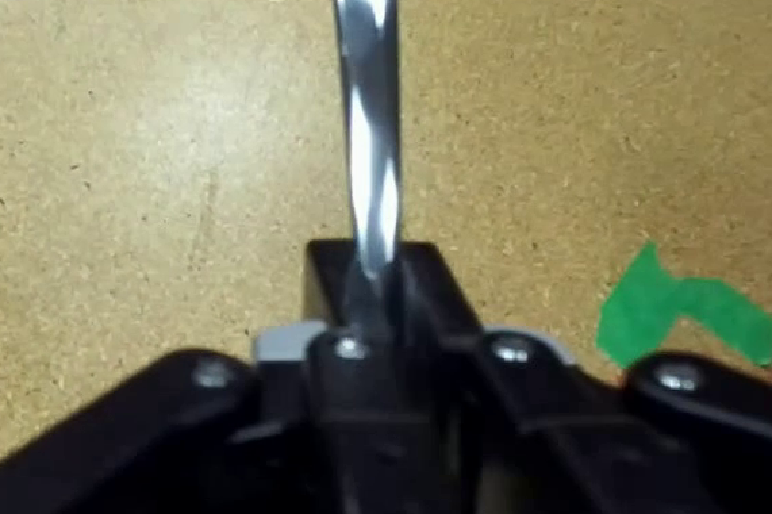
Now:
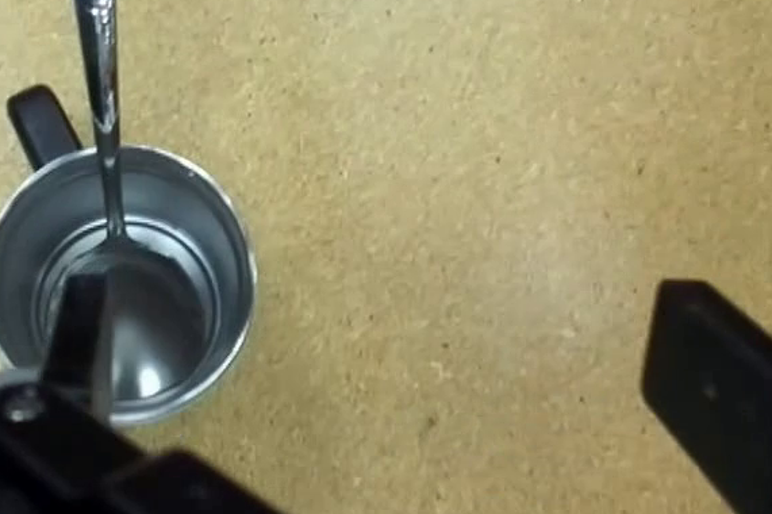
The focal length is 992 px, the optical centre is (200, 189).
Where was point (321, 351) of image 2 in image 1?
out of view
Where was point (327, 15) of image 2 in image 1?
[16, 198]
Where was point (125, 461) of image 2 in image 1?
on the gripper
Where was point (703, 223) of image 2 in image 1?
hidden
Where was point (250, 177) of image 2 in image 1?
out of view
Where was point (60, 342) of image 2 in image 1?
on the gripper
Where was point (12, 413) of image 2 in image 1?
on the gripper
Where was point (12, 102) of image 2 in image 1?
out of view
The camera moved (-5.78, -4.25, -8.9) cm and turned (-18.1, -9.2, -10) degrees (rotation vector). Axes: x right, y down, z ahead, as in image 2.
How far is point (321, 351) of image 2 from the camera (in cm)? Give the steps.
Same point in image 1: out of view, so can't triangulate
Depth by eye ≈ 42.7 cm
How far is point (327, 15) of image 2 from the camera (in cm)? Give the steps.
Same point in image 1: (16, 198)
Lens distortion: small
With the camera's turn undone = (16, 198) rotated by (18.1, 9.2, 10) degrees = (202, -142)
Shift in y = -142 − 15 = -157 px
Pixels from centre = -142 − 189 = -331 px
Depth = (focal length × move down − pixels from centre × move ahead) ÷ shift = (992 × (-4.25) − (-331) × (-8.9)) ÷ (-157) = (-4216 − 2945.9) ÷ (-157) = -7161.9 ÷ (-157) = 45.6 cm
